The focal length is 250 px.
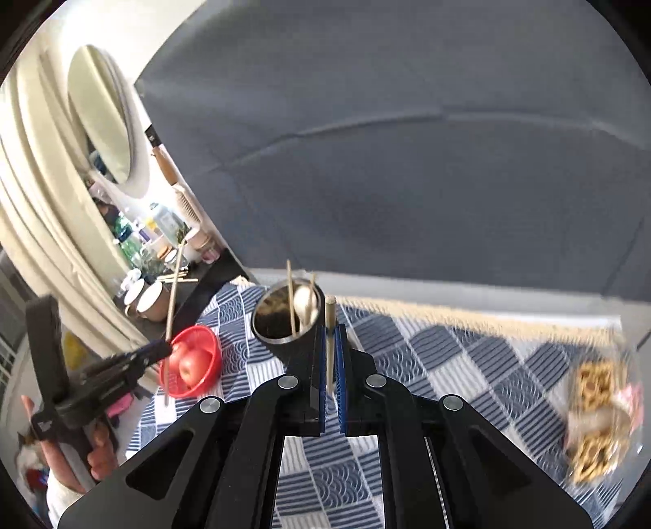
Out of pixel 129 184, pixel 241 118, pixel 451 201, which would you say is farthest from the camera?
pixel 129 184

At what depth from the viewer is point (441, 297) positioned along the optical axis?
0.42 metres

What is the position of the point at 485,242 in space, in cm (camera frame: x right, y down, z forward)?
(24.6, -4.3, 32.6)

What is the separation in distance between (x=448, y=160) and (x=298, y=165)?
0.23 metres

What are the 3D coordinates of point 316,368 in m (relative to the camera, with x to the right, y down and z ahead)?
(-0.003, 0.037, 0.089)

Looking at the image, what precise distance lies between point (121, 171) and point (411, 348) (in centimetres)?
98.8

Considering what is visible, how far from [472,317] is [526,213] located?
0.659ft

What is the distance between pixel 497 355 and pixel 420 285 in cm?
20.3

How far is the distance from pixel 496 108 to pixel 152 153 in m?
0.71

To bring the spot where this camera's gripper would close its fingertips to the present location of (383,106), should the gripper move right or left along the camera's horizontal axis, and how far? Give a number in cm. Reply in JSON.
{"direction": "right", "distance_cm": 7.1}

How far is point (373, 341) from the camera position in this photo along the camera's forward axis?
16.34 inches

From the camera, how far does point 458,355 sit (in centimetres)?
33.9

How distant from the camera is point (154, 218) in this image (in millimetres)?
635

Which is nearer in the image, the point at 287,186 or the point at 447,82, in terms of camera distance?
the point at 447,82

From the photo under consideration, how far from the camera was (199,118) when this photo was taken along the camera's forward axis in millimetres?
367

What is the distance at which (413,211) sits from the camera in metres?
0.35

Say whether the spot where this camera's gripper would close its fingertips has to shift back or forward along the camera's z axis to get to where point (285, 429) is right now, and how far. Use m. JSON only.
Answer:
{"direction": "back", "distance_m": 0.062}

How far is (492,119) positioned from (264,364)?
531 mm

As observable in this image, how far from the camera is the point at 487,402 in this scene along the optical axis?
26.8 cm

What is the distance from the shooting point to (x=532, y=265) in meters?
0.30

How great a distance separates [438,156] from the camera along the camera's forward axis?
0.881 ft

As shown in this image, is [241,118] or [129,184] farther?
[129,184]

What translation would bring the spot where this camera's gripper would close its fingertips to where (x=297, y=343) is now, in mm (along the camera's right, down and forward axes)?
(-33, 49, 155)

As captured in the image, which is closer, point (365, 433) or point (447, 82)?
point (365, 433)

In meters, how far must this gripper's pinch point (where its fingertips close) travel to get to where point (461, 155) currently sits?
0.27

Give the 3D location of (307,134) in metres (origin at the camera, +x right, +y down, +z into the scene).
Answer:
(-0.025, -0.196, 0.325)

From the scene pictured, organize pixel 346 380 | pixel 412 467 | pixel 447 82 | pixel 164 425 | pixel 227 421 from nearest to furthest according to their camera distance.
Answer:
pixel 412 467 < pixel 227 421 < pixel 346 380 < pixel 447 82 < pixel 164 425
